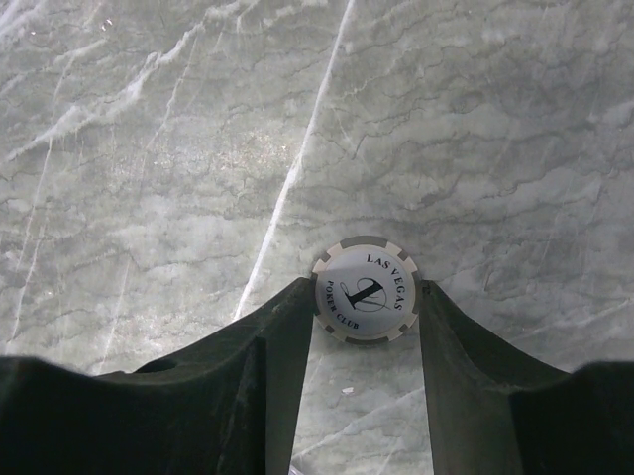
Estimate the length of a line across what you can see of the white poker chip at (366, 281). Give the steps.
Physical span ~ 4.0 cm
Opposite edges: (362, 235), (373, 344)
Apparent span = sqrt((373 - 362)**2 + (344 - 235)**2) = 110 px
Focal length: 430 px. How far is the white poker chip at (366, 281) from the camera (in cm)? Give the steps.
Depth = focal length * physical span / apparent span = 430 * 4.0 / 110 = 15.6 cm
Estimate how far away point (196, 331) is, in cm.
15.8
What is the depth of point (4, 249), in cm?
15.2
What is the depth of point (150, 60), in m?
0.139
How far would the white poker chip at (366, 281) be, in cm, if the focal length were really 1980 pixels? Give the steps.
Depth = focal length * physical span / apparent span = 1980 * 4.0 / 110 = 72.0 cm
